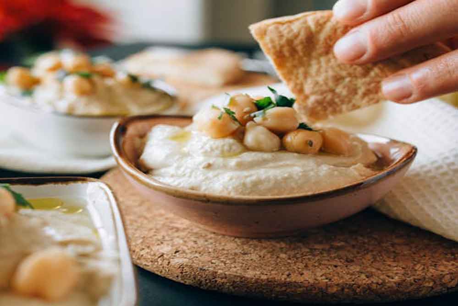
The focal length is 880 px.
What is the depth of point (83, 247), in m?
0.250
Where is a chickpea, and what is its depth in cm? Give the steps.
Pixel: (46, 274)
Edge pixels: (11, 280), (79, 269)
Span in the image = √((79 - 11)² + (280 - 269)²) = 69 px
Physical span ≈ 1.8 cm
Depth = focal length · physical span / span in the image = 880 · 1.8 / 69 = 23.0 cm
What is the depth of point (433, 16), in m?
0.336
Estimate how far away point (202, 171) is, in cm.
32.3
